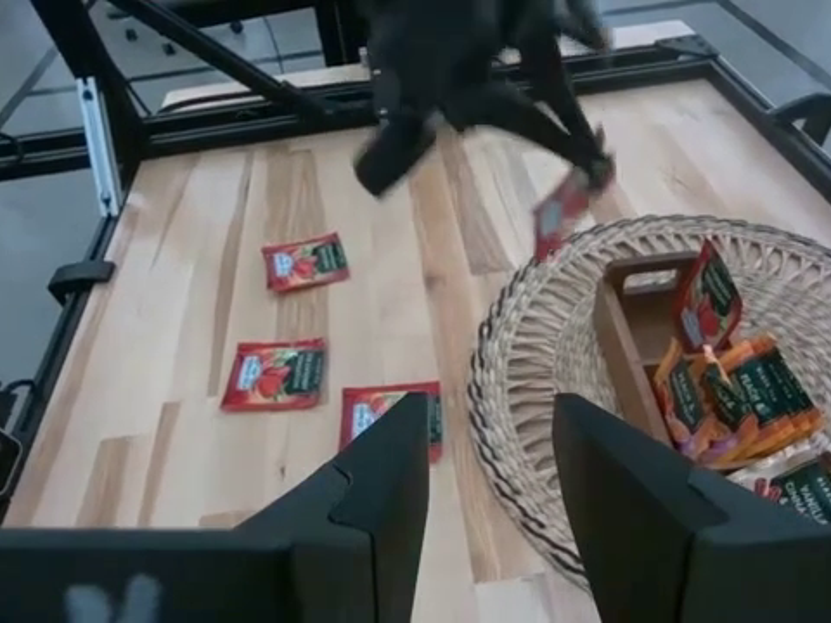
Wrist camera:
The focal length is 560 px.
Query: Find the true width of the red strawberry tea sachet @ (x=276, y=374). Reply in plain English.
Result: 76 mm wide.
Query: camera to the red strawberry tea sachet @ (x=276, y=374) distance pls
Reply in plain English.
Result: 450 mm, roughly.
